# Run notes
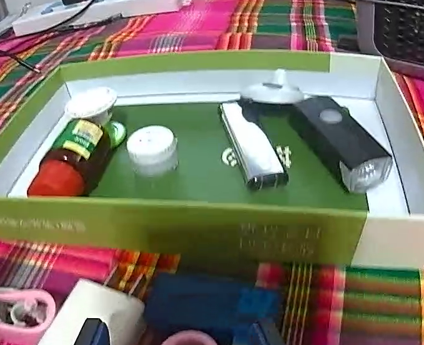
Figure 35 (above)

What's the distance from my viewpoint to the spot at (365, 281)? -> The spot at (365, 281) appears at a camera distance of 15.3 centimetres.
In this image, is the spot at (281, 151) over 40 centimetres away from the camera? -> No.
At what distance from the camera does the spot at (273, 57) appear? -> Measured from the camera, the spot at (273, 57) is 25.2 centimetres away.
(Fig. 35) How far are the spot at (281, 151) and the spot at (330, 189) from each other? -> The spot at (281, 151) and the spot at (330, 189) sit about 3.9 centimetres from each other.
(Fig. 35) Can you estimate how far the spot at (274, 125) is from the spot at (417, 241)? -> The distance of the spot at (417, 241) from the spot at (274, 125) is about 12.3 centimetres.
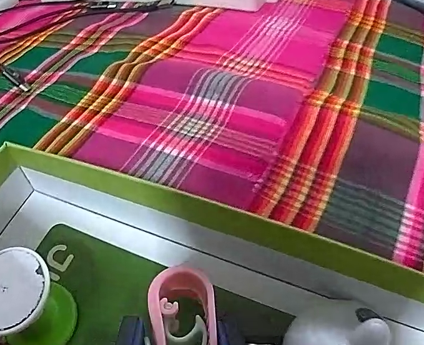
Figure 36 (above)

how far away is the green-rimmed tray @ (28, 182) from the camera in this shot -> As far as I can tell, the green-rimmed tray @ (28, 182) is 17.7 centimetres from the camera.
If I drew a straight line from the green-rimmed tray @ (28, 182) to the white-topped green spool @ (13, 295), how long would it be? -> The estimated distance from the white-topped green spool @ (13, 295) to the green-rimmed tray @ (28, 182) is 8.1 centimetres.
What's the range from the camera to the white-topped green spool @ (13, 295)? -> In this image, the depth of the white-topped green spool @ (13, 295) is roughly 10.9 centimetres.
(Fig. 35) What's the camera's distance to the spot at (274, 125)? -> The distance from the camera to the spot at (274, 125) is 24.1 centimetres.
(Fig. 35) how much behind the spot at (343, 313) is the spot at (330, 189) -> The depth gap between the spot at (343, 313) and the farther spot at (330, 189) is 5.2 centimetres.
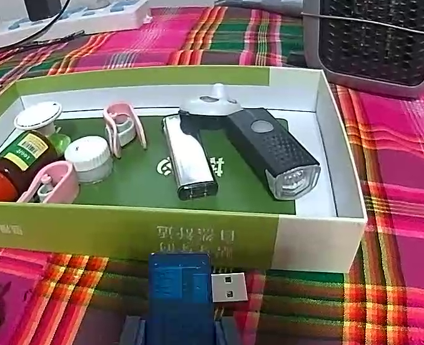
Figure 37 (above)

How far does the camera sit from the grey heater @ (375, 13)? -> The depth of the grey heater @ (375, 13) is 25.9 centimetres.
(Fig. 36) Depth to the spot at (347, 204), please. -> The estimated depth of the spot at (347, 204) from the camera is 16.6 centimetres.
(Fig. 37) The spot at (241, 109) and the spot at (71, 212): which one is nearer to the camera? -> Weighing the spot at (241, 109) against the spot at (71, 212) for camera distance, the nearer is the spot at (71, 212).
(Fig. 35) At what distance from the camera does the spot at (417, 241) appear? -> Seen from the camera, the spot at (417, 241) lies at a depth of 14.2 centimetres.
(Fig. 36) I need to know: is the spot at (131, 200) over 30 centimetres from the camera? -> No.
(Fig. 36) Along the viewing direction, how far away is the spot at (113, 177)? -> The distance from the camera to the spot at (113, 177) is 13.9 centimetres.
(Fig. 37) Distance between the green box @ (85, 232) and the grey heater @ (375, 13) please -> The 3D distance between the green box @ (85, 232) and the grey heater @ (375, 13) comes to 25.5 centimetres.
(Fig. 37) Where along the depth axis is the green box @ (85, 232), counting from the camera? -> The green box @ (85, 232) sits 16.6 centimetres from the camera.
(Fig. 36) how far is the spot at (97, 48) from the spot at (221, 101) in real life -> Measured point to point, the spot at (221, 101) and the spot at (97, 48) are 12.9 centimetres apart.
